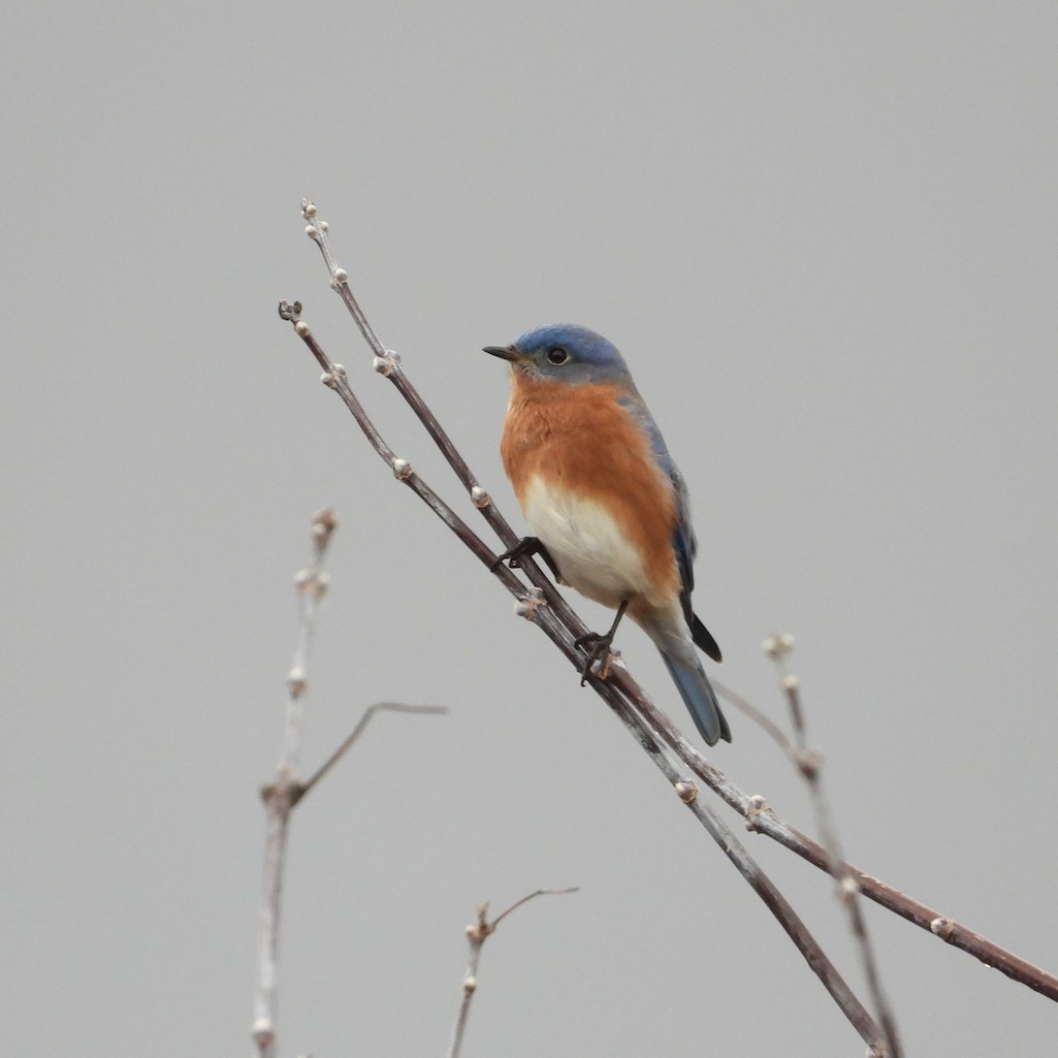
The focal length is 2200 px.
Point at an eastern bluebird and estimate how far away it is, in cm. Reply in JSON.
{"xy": [605, 499], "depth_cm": 74.1}
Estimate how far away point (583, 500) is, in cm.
73.8
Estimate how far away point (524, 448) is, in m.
0.754
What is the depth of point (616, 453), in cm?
75.2
